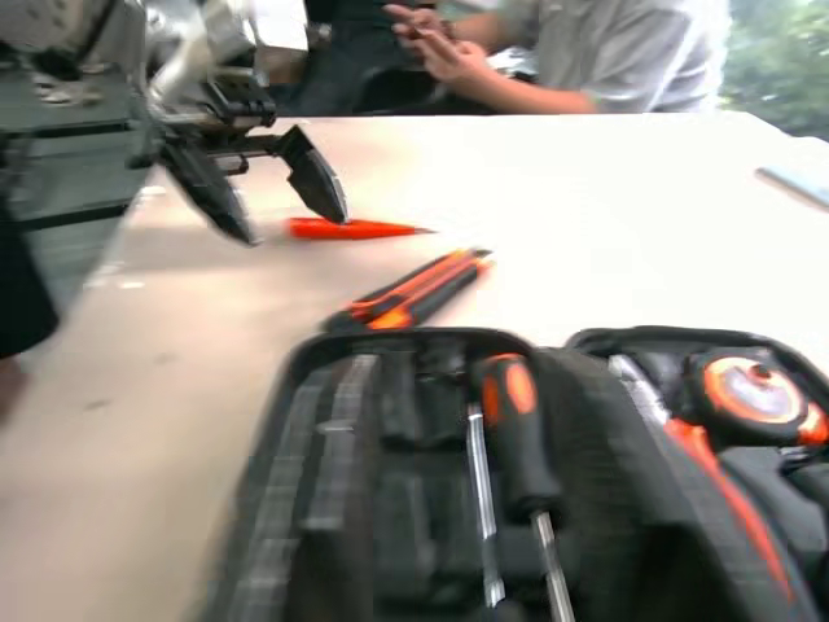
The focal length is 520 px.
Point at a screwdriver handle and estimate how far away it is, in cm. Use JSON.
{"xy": [531, 486], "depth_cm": 19.9}
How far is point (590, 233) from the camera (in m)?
0.400
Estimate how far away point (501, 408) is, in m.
0.232
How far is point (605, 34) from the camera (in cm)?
87.9
